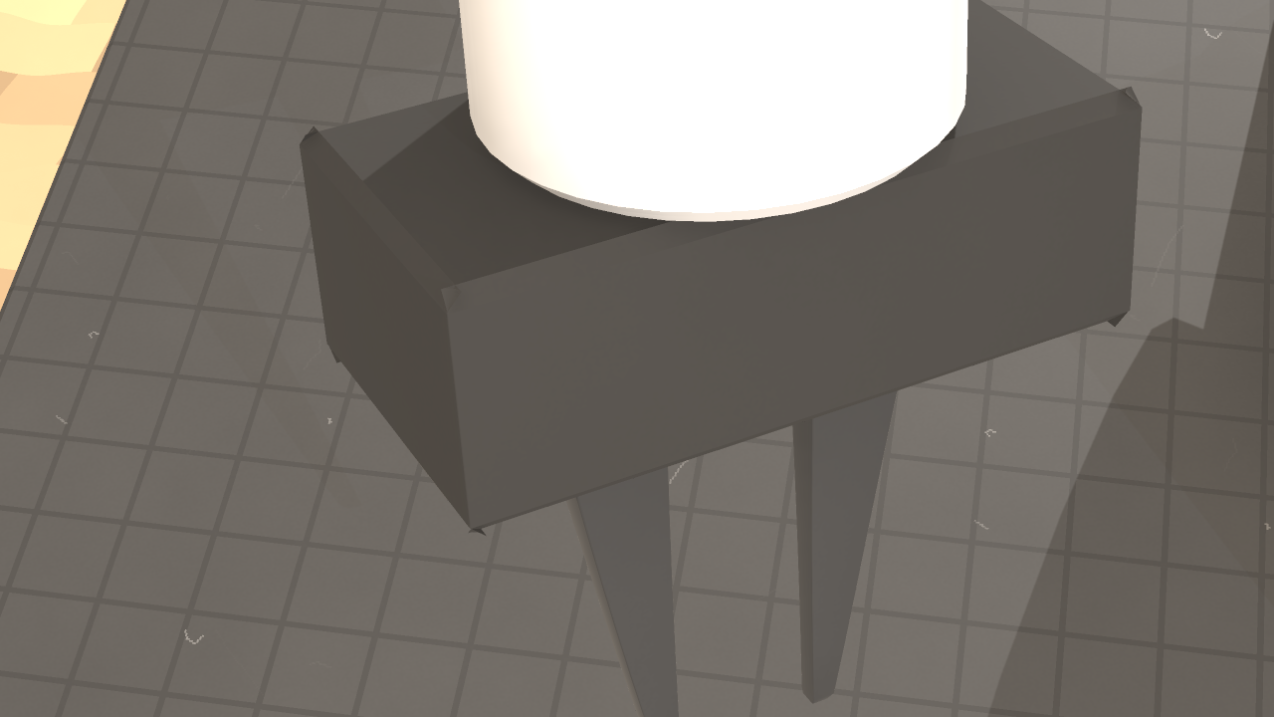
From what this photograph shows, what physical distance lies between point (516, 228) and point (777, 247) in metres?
0.03

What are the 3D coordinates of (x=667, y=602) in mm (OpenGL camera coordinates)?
(5, -37, -386)

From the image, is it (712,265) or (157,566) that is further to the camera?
(157,566)

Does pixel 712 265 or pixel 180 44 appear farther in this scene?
pixel 180 44

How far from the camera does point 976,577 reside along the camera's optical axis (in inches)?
20.67

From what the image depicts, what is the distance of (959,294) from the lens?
35.0 centimetres

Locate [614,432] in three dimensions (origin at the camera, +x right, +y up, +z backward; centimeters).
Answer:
(-0.3, -1.0, -33.4)

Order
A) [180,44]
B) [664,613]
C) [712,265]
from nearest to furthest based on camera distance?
[712,265] → [664,613] → [180,44]

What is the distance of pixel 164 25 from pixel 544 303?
0.34 meters

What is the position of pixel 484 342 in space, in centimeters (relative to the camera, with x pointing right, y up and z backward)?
(-1.9, 0.2, -31.7)

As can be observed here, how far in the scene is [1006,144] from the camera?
1.121 ft

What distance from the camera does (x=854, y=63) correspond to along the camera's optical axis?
1.030ft

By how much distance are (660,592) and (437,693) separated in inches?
5.51

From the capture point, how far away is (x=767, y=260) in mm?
332

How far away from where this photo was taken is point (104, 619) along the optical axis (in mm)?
526

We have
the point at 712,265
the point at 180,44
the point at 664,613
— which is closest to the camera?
the point at 712,265

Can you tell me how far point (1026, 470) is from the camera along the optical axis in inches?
21.30

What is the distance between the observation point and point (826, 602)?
401mm

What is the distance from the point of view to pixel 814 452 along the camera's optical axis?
15.11 inches

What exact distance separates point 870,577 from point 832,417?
15.0cm

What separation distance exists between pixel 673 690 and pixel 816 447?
0.148 ft

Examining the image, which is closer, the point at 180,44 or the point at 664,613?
the point at 664,613

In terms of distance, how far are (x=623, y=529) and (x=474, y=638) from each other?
153mm
